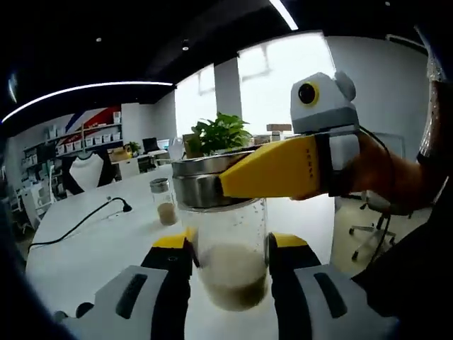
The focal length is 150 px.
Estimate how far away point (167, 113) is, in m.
4.29
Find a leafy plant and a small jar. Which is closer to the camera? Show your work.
Leafy plant: pixel (225, 132), depth ~ 87.4 cm
Small jar: pixel (163, 197), depth ~ 35.4 cm
Compare the depths: 35.4 < 87.4
Closer: small jar
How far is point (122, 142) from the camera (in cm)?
385.3
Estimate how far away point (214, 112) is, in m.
3.14
